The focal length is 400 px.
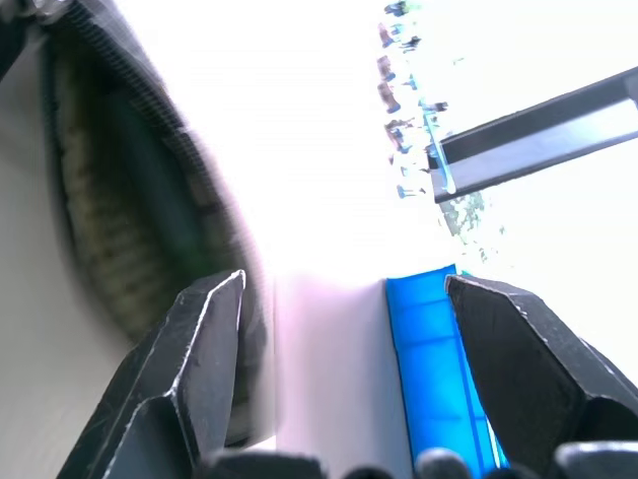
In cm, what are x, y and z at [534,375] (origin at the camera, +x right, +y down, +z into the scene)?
(3.7, 2.3, 6.8)

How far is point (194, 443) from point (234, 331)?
31mm

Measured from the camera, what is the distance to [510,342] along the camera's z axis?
2.93 inches

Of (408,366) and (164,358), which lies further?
(408,366)

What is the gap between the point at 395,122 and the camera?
62.4 centimetres

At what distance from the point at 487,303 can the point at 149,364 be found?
2.60 inches

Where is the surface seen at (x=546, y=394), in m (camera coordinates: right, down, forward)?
(0.037, 0.025, 0.065)

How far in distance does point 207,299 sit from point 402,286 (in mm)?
316

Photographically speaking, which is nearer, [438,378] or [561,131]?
[438,378]

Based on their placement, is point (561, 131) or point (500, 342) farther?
point (561, 131)

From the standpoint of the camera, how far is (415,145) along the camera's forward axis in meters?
0.61

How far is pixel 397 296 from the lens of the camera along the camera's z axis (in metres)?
0.37

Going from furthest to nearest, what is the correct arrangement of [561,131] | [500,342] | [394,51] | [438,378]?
1. [561,131]
2. [394,51]
3. [438,378]
4. [500,342]

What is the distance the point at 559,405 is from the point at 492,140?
101.8cm

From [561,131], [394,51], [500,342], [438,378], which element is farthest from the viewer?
[561,131]

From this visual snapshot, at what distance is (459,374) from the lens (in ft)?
1.09

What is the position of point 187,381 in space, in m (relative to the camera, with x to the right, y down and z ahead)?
(-0.020, 0.022, 0.062)

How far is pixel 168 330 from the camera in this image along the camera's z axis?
6.8 centimetres

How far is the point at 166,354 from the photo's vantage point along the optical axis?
0.06 metres

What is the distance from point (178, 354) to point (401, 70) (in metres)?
0.67

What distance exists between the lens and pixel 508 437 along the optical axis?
0.248ft

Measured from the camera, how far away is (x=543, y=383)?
66mm

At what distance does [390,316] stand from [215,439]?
1.143 ft
